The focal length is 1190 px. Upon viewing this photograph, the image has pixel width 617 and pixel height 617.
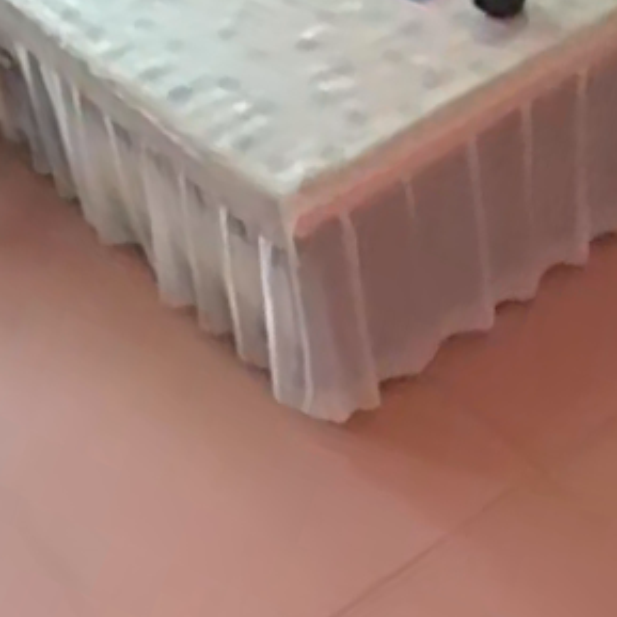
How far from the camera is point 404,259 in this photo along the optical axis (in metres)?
1.589

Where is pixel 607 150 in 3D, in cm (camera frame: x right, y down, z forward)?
(43.6, -23.0, 174.5)

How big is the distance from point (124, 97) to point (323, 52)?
0.528 meters

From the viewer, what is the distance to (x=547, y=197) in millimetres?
1713

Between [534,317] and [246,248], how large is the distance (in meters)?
0.543

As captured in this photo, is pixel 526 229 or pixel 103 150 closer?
pixel 526 229

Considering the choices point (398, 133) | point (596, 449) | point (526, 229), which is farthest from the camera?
point (596, 449)

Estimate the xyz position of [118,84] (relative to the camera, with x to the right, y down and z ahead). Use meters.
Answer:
(-0.313, -0.368, 1.979)

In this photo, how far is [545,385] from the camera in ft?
6.233

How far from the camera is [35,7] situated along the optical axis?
189.6 cm

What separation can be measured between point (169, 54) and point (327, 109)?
1.712ft

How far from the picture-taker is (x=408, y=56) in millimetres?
1598

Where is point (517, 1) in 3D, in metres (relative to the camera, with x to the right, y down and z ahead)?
(0.278, -0.408, 1.599)

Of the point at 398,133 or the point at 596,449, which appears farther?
the point at 596,449

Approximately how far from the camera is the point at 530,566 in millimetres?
1634

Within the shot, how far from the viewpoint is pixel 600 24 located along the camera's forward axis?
5.177 feet

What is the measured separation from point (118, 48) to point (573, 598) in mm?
1110

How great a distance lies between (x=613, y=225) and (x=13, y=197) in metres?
0.985

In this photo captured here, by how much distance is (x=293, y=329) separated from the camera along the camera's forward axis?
61.76 inches

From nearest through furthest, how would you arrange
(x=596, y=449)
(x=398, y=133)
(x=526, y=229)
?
(x=398, y=133) < (x=526, y=229) < (x=596, y=449)

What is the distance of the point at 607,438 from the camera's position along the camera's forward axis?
6.218ft

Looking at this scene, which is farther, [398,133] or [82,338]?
[82,338]

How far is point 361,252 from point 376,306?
0.104 m
